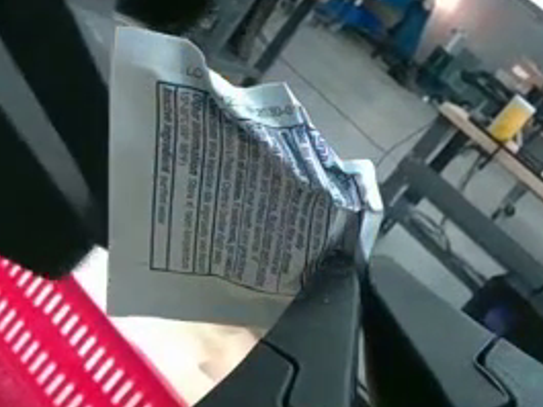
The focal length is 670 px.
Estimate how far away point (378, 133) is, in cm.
442.1
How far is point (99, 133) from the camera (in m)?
0.12
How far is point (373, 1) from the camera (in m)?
4.89
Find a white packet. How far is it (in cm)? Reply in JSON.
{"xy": [240, 199], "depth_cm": 10.7}
